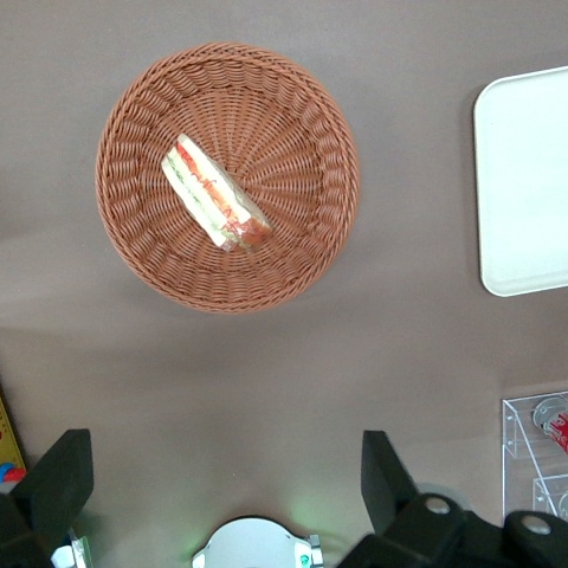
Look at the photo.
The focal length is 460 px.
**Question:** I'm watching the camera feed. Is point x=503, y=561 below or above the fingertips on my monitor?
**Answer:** Below

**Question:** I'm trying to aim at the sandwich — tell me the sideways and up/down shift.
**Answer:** 1.5 in left; 3.7 in up

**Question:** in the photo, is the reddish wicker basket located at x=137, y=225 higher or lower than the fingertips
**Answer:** Higher

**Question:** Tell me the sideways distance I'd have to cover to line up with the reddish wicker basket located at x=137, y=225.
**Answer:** 5.4 in left

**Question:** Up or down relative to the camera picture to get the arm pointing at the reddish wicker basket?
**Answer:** Up

